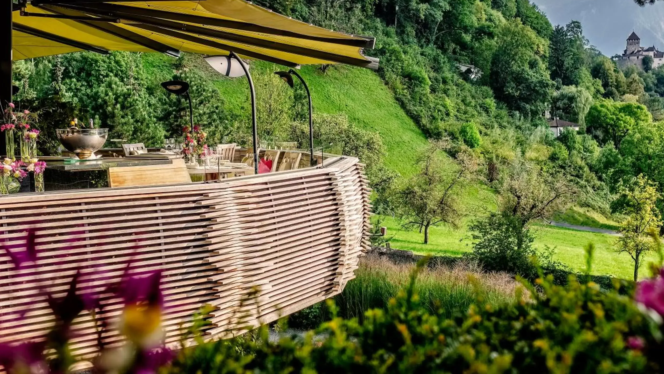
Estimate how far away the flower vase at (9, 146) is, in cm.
550.4
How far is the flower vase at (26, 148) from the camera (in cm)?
563.3
